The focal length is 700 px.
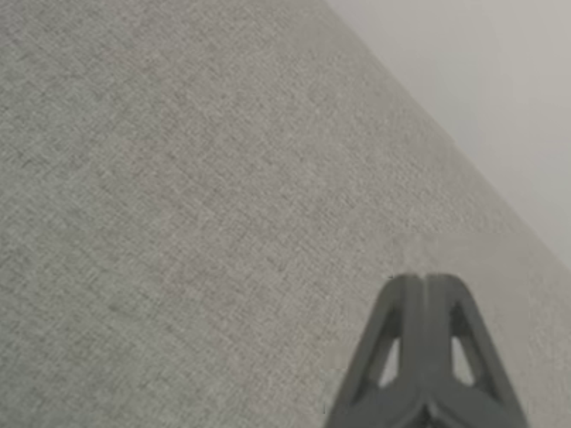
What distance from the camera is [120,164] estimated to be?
23.7 centimetres

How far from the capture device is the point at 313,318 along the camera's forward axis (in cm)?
24.9

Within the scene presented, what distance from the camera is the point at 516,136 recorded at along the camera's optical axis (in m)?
0.646

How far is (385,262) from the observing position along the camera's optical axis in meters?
0.287

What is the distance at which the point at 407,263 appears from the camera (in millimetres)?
297

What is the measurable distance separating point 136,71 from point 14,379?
0.395 feet

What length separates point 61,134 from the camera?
0.229 meters

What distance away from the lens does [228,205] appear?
0.254m

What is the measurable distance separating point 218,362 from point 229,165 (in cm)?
7.8

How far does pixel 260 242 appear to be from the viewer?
0.253m

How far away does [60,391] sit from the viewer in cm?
19.1

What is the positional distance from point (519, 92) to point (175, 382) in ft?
1.653

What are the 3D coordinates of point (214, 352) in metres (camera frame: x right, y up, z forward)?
(-0.020, -0.041, 0.220)

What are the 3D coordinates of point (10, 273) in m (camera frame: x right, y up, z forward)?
(-0.070, -0.015, 0.198)

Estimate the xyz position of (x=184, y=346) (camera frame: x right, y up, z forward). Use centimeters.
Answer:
(-2.8, -3.9, 21.6)
